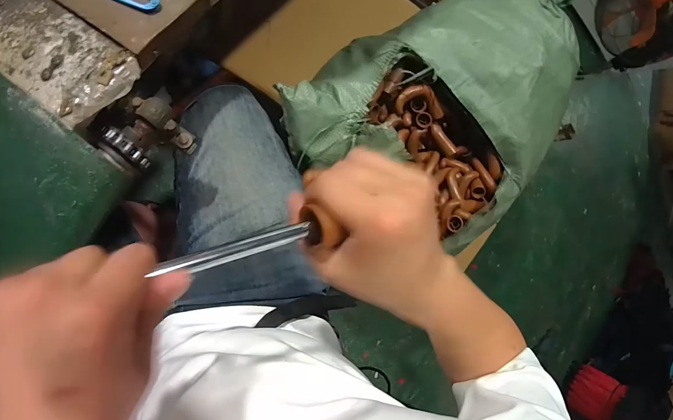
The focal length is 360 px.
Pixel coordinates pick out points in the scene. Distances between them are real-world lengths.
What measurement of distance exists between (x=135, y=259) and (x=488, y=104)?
0.62 meters

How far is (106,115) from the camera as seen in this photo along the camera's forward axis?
13.34 inches

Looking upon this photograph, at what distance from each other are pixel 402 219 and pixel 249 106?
1.258ft

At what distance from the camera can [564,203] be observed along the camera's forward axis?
1.75 metres

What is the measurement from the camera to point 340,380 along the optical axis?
308 millimetres

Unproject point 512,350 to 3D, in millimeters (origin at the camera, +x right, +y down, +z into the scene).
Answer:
(180, 130, 307)

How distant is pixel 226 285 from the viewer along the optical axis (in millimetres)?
433

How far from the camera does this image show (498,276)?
1559 millimetres

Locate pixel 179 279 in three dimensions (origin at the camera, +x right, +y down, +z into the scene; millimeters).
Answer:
(-78, 34, 165)

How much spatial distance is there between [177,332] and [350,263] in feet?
0.89

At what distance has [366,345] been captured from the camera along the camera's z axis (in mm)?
1334

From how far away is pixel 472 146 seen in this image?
26.54 inches

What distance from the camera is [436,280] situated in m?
0.25

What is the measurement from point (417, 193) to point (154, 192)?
1035mm

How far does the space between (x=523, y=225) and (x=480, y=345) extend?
1571 mm

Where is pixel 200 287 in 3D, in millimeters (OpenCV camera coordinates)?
(-173, 97, 425)

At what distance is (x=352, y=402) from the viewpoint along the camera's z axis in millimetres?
290
